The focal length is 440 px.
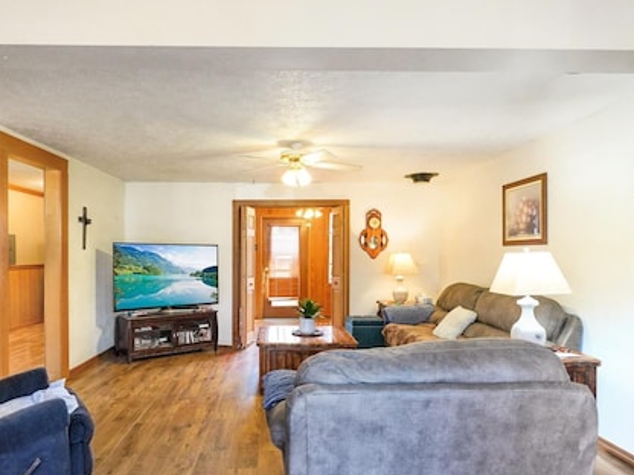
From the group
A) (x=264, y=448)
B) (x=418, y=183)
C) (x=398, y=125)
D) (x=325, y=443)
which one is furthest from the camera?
(x=418, y=183)

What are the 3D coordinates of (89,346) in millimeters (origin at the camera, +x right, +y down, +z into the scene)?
(-2563, 1227, 4752)

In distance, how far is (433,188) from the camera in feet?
20.0

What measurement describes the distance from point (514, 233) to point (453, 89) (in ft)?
6.77

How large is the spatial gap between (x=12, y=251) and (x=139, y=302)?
12.2ft

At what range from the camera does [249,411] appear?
3478mm

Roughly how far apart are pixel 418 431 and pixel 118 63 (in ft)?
5.56

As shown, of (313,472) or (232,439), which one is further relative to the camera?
(232,439)

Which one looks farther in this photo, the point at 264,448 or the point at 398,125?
the point at 398,125

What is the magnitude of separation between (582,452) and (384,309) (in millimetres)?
3816

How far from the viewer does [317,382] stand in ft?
4.77

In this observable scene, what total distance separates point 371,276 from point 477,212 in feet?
5.33

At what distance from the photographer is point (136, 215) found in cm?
581

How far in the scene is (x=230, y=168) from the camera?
4.87 metres

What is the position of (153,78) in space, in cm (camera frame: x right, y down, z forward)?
(-93, -89, 248)

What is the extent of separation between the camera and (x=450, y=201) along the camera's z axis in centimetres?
586

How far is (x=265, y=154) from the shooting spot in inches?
164

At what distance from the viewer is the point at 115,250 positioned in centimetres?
496

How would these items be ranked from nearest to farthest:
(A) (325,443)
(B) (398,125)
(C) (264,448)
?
(A) (325,443), (C) (264,448), (B) (398,125)

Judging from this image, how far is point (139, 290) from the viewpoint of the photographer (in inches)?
201

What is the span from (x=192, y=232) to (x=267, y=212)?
3086 millimetres

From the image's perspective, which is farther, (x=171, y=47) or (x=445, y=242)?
(x=445, y=242)

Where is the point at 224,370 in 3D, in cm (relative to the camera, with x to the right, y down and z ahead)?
(-101, 146, 469)
